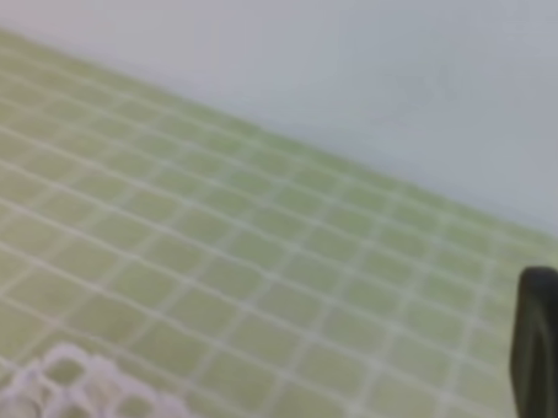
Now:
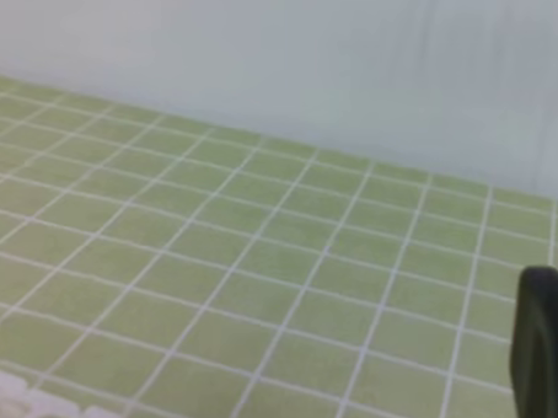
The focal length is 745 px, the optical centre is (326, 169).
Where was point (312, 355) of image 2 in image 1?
[330, 359]
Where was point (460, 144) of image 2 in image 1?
[481, 180]
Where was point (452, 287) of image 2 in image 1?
[455, 313]
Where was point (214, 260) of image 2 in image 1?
[257, 263]
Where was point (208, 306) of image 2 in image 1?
[249, 305]
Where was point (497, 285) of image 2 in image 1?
[493, 316]
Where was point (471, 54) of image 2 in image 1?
[501, 105]
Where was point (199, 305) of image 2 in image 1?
[242, 303]
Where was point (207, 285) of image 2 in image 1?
[249, 286]
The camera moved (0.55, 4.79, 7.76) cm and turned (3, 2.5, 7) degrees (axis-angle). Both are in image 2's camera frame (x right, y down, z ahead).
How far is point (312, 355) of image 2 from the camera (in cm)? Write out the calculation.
Match in image 1: (330, 359)
Lens distortion: small
Corrected for the turn = (330, 359) rotated by (-3, -2.5, -7) degrees = (323, 401)
Parallax in y = 401 − 355 = 46 px
Pixels from centre = 401 − 169 = 232 px
Depth = (focal length × move down − pixels from centre × move ahead) ÷ parallax = (745 × 4.79 − 232 × 7.76) ÷ 46 = (3568.55 − 1800.32) ÷ 46 = 1768.23 ÷ 46 = 38.4 cm
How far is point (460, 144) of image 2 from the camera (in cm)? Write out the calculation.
Match in image 1: (481, 180)
Lens distortion: small
Corrected for the turn = (481, 180) rotated by (-3, -2.5, -7) degrees = (450, 202)
Parallax in y = 202 − 144 = 58 px
Pixels from centre = 202 − 169 = 33 px
Depth = (focal length × move down − pixels from centre × move ahead) ÷ parallax = (745 × 4.79 − 33 × 7.76) ÷ 58 = (3568.55 − 256.08) ÷ 58 = 3312.47 ÷ 58 = 57.1 cm
